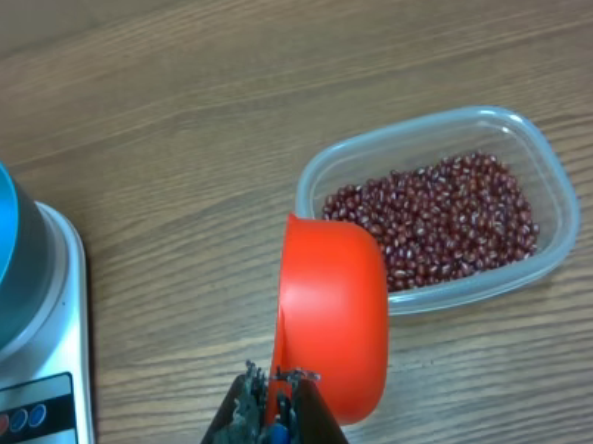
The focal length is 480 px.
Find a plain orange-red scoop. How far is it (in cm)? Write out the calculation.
Position in the image: (332, 278)
Endpoints: (277, 316), (387, 326)
Apparent size = sqrt((387 - 277)^2 + (326 - 316)^2) = 110 px
Real size ≈ 2.8 cm
Distance = focal length * real size / apparent size = 480 * 2.8 / 110 = 12.2 cm
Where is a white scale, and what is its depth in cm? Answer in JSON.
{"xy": [24, 391], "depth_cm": 33.9}
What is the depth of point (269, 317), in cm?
35.1
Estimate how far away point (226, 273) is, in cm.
37.2
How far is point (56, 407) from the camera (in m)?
0.332
